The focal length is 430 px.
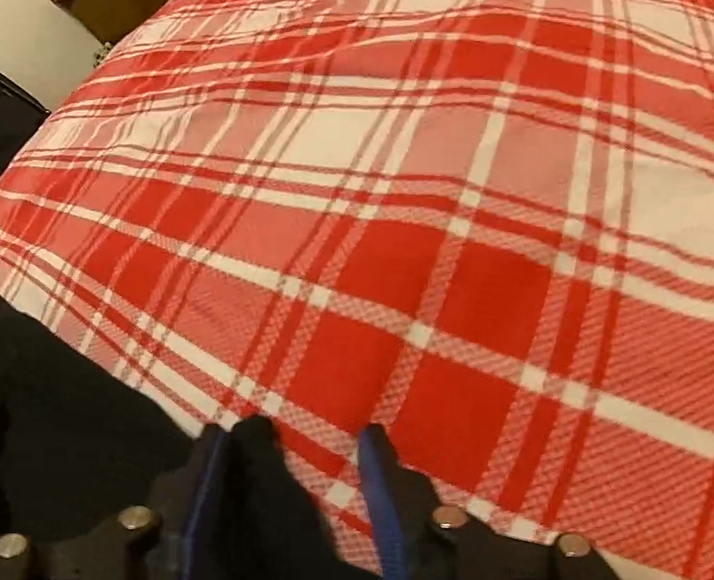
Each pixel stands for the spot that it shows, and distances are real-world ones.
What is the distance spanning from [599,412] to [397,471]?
5.9 cm

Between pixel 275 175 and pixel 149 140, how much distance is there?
13.1cm

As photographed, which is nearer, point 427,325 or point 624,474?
point 624,474

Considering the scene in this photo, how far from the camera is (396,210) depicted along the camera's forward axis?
0.157m

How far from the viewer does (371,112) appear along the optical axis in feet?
0.629

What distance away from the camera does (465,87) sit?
0.589ft

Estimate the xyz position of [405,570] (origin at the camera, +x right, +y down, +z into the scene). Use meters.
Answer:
(0.011, 0.051, 0.067)

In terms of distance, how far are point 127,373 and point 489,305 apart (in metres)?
0.145

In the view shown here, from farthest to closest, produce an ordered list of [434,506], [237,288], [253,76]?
[253,76]
[237,288]
[434,506]

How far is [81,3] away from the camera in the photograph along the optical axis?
1.284 metres

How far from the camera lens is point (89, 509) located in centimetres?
13.2

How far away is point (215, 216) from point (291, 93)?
0.091 m

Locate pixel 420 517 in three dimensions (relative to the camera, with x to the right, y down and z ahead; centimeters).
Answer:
(1.5, 4.7, 8.1)

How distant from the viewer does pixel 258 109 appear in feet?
0.753

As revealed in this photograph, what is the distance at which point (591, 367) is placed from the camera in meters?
0.108

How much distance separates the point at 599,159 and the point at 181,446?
18.7 cm

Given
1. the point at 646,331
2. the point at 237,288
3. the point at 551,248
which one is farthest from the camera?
the point at 237,288

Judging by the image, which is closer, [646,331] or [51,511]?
[646,331]

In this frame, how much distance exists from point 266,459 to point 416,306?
6.7cm

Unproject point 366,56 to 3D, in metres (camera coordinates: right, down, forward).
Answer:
(0.010, -0.133, 0.220)

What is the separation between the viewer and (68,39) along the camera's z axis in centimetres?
139.6

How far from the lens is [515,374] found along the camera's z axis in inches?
4.52

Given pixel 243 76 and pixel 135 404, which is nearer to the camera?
pixel 135 404
